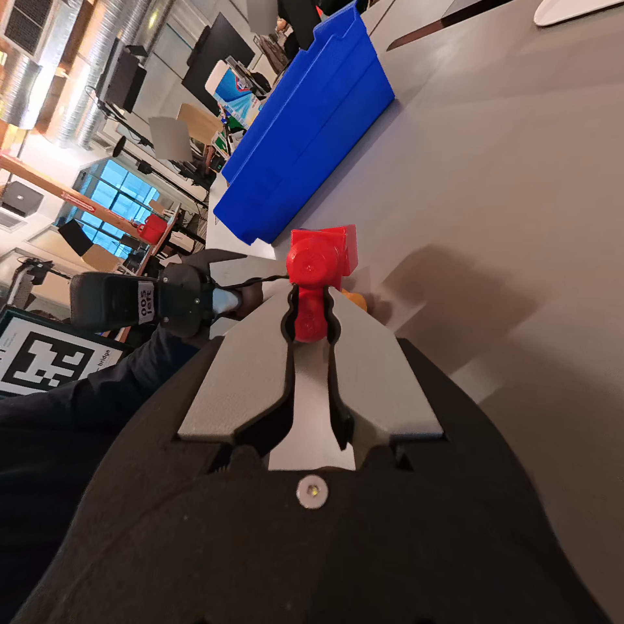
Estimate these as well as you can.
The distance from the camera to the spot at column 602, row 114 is 0.15 metres.
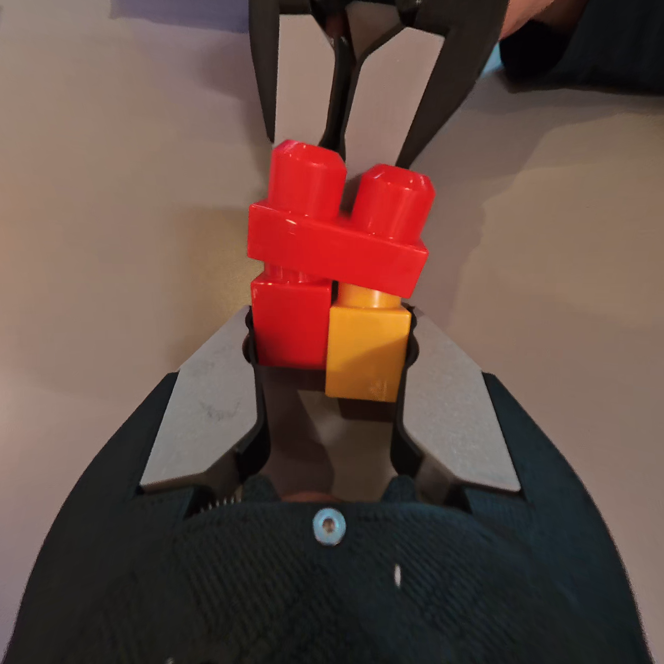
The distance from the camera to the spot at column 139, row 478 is 0.06 metres.
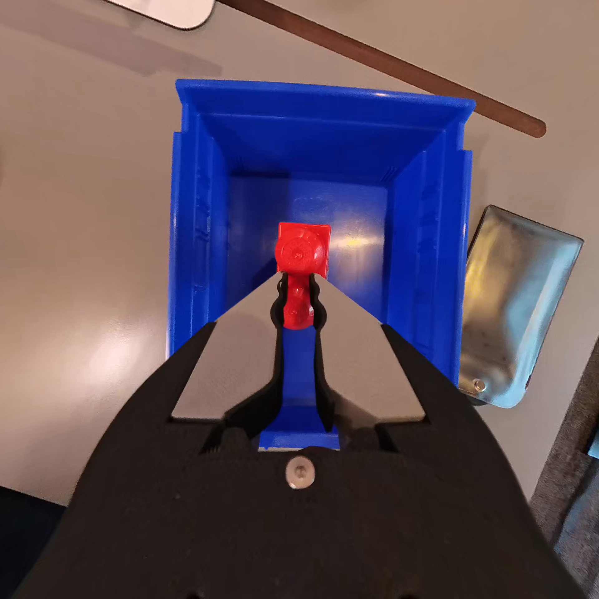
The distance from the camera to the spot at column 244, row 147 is 0.24 metres.
